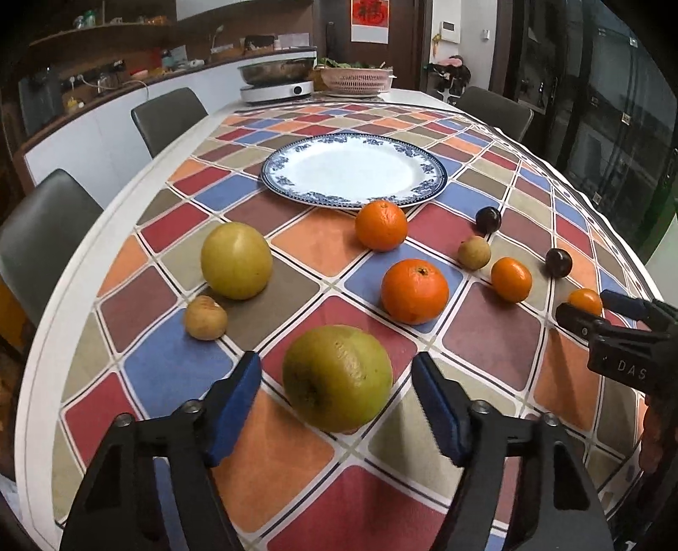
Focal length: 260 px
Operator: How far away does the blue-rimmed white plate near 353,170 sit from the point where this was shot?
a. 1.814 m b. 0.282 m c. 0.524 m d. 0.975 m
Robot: b
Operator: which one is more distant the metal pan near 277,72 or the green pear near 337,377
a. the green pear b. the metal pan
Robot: b
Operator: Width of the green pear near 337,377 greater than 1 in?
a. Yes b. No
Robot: a
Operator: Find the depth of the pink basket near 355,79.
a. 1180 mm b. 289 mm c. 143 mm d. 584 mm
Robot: d
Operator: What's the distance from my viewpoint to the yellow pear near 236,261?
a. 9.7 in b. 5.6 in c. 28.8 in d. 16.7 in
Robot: b
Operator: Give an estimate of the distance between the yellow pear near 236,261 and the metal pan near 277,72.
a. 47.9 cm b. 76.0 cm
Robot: b
